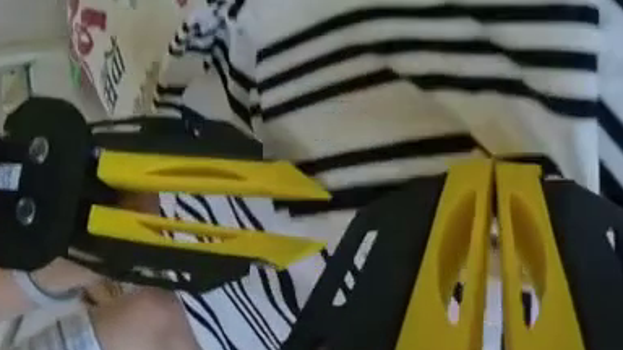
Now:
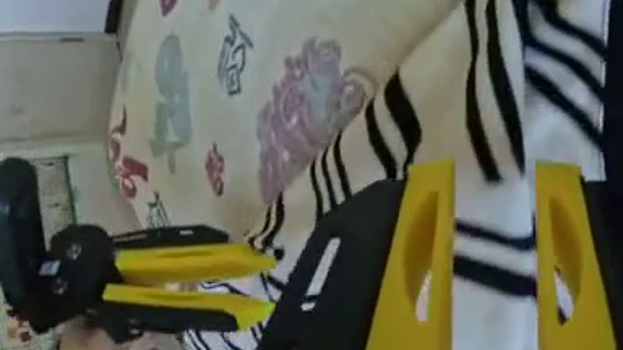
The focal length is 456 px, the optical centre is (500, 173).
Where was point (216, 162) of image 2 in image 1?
out of view
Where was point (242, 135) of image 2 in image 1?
out of view
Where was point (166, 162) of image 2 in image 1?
out of view
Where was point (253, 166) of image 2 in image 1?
out of view
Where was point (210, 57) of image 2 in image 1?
out of view
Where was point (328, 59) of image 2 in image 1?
out of view
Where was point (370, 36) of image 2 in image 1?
out of view
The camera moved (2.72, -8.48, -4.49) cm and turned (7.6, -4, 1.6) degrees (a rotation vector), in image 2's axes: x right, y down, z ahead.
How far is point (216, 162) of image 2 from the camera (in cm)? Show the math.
Match in image 1: out of view, so can't triangulate
Depth by eye ≈ 31.1 cm
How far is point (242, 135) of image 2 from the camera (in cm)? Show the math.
Match in image 1: out of view, so can't triangulate
Depth by eye ≈ 28.6 cm
